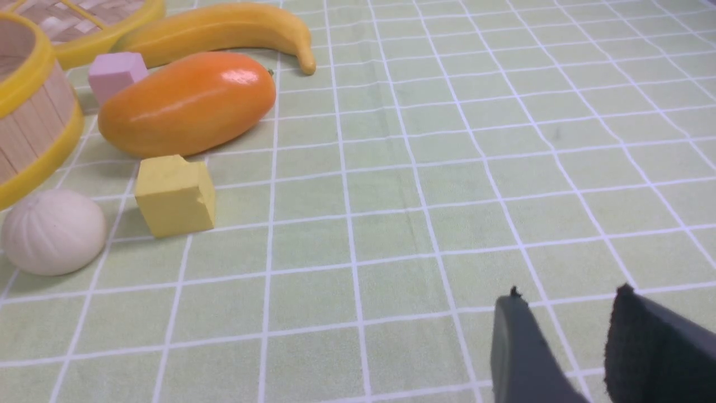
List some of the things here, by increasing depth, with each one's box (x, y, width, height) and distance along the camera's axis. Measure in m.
1. white garlic bulb: [0, 189, 107, 86], 0.273 m
2. yellow cube: [134, 155, 82, 83], 0.291 m
3. orange papaya: [97, 51, 179, 107], 0.345 m
4. woven basket: [0, 12, 84, 197], 0.350 m
5. pink cube: [88, 52, 61, 54], 0.394 m
6. yellow banana: [110, 3, 206, 72], 0.461 m

